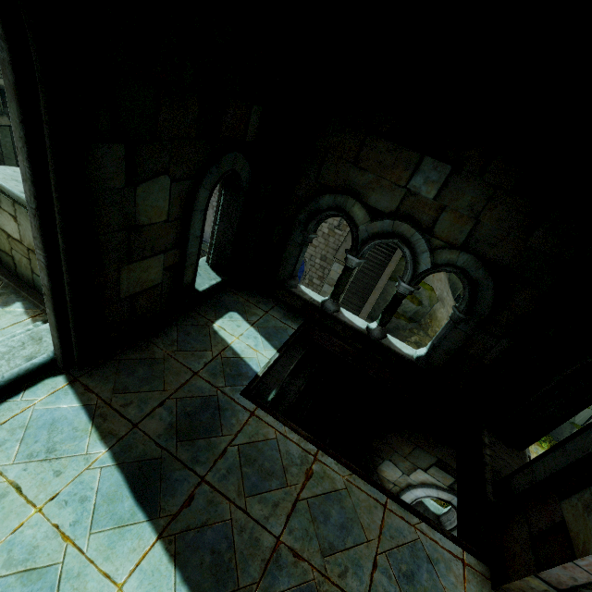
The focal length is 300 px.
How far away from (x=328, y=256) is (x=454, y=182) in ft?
47.0

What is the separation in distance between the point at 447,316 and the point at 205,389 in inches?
962

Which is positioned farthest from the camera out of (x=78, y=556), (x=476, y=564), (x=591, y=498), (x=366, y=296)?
(x=366, y=296)

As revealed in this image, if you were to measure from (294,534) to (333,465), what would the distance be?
877mm

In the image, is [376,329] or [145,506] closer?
[145,506]

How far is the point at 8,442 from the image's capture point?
278 cm

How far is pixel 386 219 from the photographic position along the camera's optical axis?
4480 millimetres

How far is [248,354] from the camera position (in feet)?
15.0

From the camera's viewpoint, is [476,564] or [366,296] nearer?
[476,564]

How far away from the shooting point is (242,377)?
420cm

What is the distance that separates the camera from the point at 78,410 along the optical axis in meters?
3.19

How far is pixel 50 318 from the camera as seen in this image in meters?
3.07

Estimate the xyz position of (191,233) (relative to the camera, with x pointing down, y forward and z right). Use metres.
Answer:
(-0.85, 4.01, -1.42)

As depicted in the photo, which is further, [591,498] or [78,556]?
[591,498]

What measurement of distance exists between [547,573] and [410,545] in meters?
1.18

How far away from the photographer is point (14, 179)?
408cm

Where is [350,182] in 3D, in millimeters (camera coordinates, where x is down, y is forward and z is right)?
(-1730, 4520, 826)

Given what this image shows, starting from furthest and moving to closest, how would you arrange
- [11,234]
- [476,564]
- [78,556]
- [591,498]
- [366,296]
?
[366,296]
[11,234]
[476,564]
[591,498]
[78,556]

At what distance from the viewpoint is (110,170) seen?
2643 millimetres

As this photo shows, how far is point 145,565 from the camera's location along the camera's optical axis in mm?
2430

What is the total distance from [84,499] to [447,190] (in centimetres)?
528

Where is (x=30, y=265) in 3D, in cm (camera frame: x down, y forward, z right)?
(-44, 432, -387)

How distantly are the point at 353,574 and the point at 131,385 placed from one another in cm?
309
